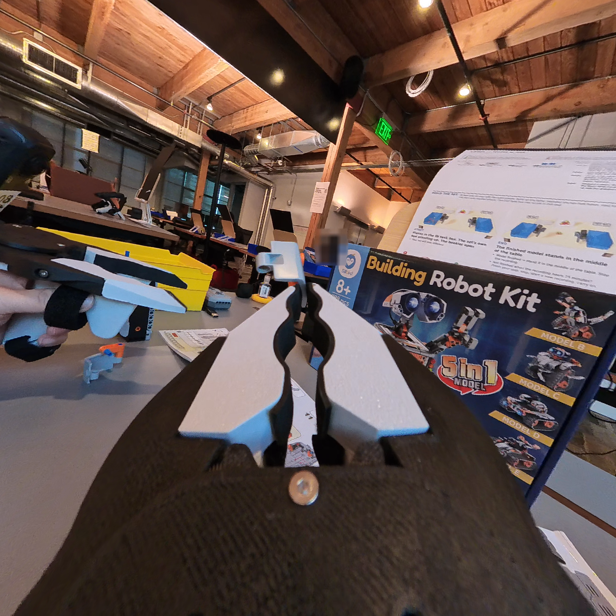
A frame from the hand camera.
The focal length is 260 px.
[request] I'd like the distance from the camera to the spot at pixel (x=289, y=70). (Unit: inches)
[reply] 109.4 in
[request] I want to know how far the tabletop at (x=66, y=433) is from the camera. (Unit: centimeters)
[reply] 21.4 cm
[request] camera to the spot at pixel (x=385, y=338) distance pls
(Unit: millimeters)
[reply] 95 mm
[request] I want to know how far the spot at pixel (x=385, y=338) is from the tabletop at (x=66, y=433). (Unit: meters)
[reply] 0.273 m
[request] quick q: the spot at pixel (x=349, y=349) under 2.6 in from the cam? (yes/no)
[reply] no
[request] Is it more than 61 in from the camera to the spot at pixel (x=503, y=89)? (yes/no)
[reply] yes
